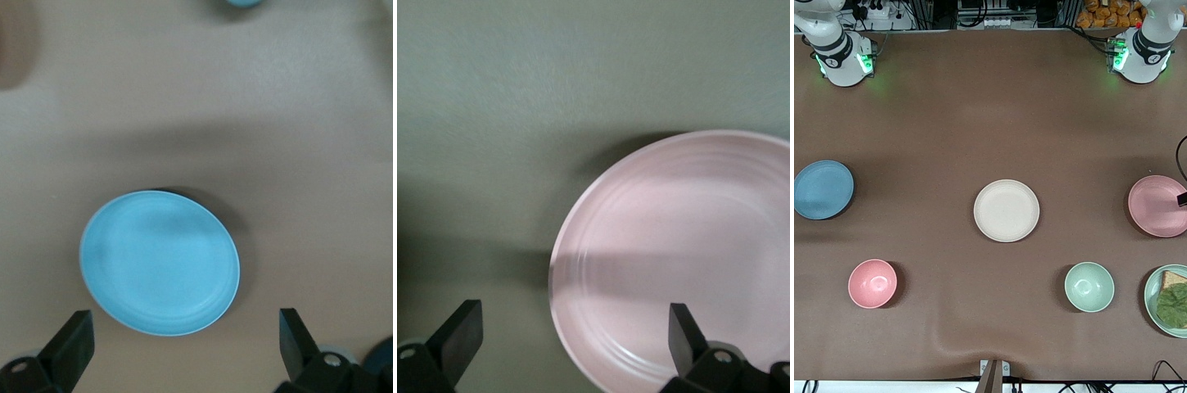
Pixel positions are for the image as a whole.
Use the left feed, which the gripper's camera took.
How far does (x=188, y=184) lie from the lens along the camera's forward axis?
0.377 meters

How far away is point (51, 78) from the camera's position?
1.188ft

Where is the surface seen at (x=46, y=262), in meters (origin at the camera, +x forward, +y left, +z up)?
(0.442, 0.207, -0.091)

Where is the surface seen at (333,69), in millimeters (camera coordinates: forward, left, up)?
(314, -139, 129)

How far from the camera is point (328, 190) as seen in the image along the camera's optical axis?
35.2cm

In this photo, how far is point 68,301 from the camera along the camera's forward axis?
457 mm

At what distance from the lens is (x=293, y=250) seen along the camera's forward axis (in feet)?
1.252

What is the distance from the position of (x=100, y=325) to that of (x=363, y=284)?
0.362 meters

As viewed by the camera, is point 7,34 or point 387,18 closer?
point 387,18

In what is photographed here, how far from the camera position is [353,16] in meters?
0.297

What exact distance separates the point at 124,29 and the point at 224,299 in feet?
1.095

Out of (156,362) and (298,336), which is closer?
(298,336)

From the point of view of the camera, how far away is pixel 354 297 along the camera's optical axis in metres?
0.387

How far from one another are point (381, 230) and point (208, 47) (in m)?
0.280

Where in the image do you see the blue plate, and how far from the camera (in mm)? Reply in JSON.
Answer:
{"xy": [161, 266], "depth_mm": 416}

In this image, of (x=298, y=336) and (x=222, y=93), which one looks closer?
(x=298, y=336)

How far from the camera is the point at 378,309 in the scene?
386 mm

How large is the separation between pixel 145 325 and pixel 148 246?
0.114 metres
